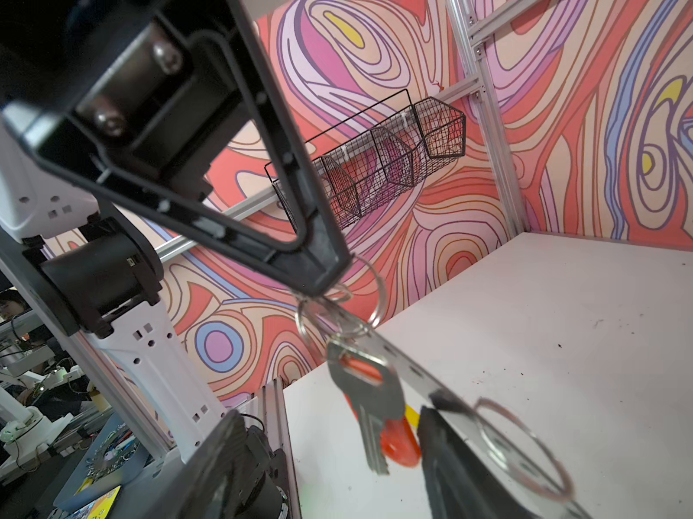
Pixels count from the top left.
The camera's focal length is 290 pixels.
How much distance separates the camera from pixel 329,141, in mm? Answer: 638 millimetres or so.
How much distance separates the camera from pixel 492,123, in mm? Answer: 739 millimetres or so.
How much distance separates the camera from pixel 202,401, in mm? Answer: 310 millimetres or so.
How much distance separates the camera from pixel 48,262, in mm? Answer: 228 millimetres or so.
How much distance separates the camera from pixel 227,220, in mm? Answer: 74 millimetres or so.
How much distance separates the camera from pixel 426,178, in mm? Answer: 732 millimetres or so.
